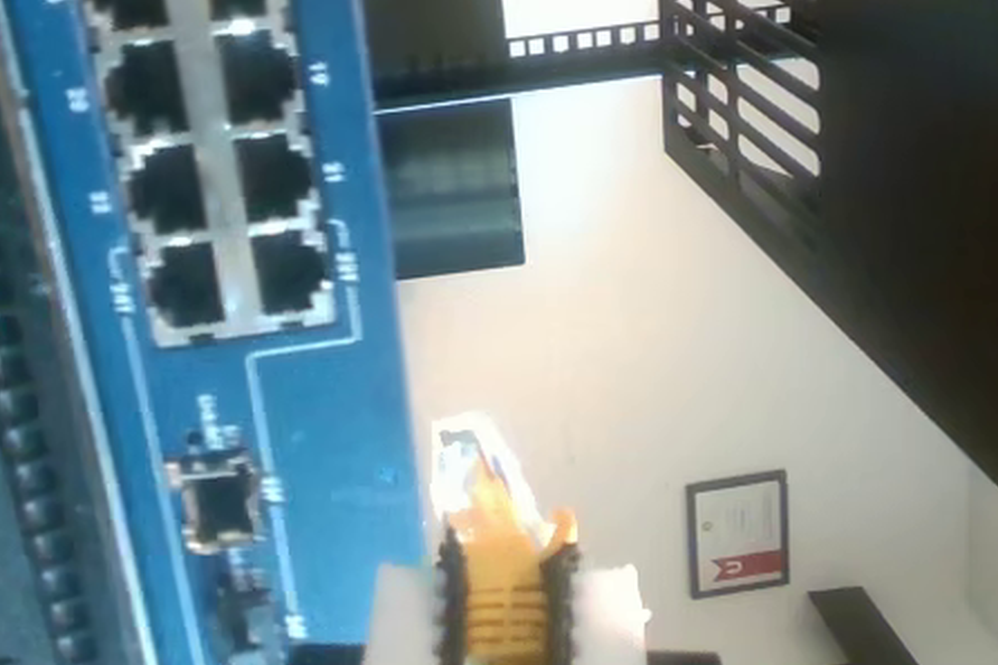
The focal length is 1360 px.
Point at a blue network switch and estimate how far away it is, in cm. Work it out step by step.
Position in the image: (231, 292)
Opposite edges: (71, 302), (387, 238)
Size in pixels = √((387 - 71)² + (302 - 238)²) = 322 px
Real size ≈ 4.4 cm
Distance = focal length · real size / size in pixels = 1360 · 4.4 / 322 = 18.6 cm
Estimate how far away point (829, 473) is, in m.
4.87
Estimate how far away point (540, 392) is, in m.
4.47
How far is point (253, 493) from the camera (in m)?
0.20
